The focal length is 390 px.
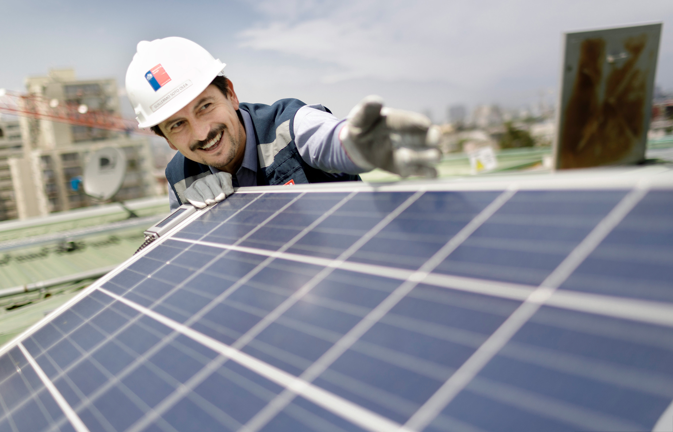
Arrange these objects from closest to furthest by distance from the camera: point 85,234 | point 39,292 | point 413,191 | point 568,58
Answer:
point 413,191 < point 568,58 < point 39,292 < point 85,234

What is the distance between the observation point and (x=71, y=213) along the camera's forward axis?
12.2 m

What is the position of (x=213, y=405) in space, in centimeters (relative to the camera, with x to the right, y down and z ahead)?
(-41, 64, 132)

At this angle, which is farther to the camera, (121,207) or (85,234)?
(121,207)

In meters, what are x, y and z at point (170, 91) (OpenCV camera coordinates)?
(-1.43, -1.07, 3.38)

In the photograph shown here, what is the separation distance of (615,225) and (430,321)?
604 mm

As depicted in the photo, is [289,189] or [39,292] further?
[39,292]

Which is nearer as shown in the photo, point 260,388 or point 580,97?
point 260,388

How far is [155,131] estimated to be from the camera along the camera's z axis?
3.94m

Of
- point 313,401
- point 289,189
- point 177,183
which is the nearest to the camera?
point 313,401

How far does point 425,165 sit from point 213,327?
119 centimetres

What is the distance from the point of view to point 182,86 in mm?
3414

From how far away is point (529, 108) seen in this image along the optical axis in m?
56.8

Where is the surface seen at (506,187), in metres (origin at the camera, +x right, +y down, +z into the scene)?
(0.67, -0.11, 1.54)

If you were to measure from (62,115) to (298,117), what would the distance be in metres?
80.1

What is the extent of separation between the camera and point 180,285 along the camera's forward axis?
7.05 ft

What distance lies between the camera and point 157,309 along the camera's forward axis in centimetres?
202

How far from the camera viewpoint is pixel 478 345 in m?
1.08

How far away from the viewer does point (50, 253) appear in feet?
28.3

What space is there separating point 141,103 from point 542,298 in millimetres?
3584

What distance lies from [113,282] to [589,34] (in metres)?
4.16

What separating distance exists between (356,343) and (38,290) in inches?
291

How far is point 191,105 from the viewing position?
3424 mm
